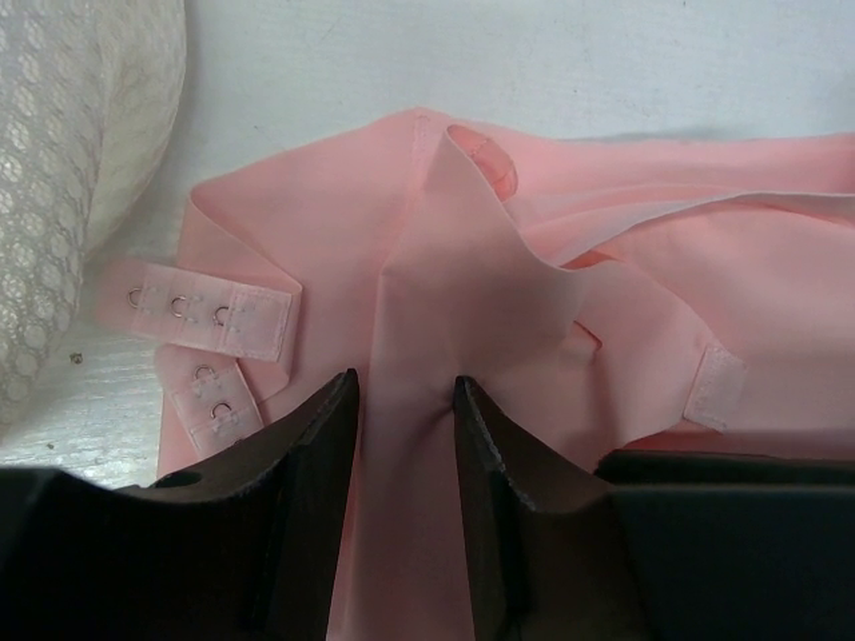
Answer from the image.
Could you estimate how far the pink garment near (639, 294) is from the camera? Measure in millimetres. Format: JSON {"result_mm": 178}
How far does the pink garment sit to either side of the jaws? Measure in millimetres. Format: JSON Count right as positive. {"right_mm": 78}
